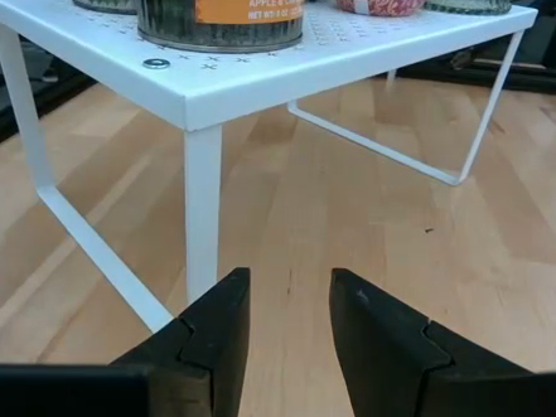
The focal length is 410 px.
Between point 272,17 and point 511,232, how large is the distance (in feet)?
0.94

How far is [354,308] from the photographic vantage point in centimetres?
8.6

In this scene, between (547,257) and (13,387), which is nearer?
(13,387)

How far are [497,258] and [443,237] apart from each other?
0.04 m

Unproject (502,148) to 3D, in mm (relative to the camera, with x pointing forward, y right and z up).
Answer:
(485, 257, 69)

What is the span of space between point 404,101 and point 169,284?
17.85 inches

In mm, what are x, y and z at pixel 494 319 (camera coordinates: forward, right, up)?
(269, 138, -71)

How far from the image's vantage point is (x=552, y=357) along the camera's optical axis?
0.25 meters

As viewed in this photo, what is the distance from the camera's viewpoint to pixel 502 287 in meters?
0.29

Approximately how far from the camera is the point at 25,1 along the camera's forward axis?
0.22m

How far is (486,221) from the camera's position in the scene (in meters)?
0.36

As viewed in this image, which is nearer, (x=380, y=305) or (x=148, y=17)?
(x=380, y=305)

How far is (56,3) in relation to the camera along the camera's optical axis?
0.729 feet

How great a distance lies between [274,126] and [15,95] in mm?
281

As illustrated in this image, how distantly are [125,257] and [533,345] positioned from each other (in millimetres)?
269

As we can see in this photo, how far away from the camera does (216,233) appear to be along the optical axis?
0.533 feet

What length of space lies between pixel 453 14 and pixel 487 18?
21 mm

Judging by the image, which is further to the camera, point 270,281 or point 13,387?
point 270,281

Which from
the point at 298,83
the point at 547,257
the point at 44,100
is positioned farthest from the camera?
the point at 44,100

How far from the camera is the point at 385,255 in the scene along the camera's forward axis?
12.24 inches

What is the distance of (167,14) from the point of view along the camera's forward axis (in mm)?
159

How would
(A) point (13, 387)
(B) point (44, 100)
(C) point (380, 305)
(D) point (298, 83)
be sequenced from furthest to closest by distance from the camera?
1. (B) point (44, 100)
2. (D) point (298, 83)
3. (C) point (380, 305)
4. (A) point (13, 387)

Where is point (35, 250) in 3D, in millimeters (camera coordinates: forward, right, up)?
(279, -173, -30)
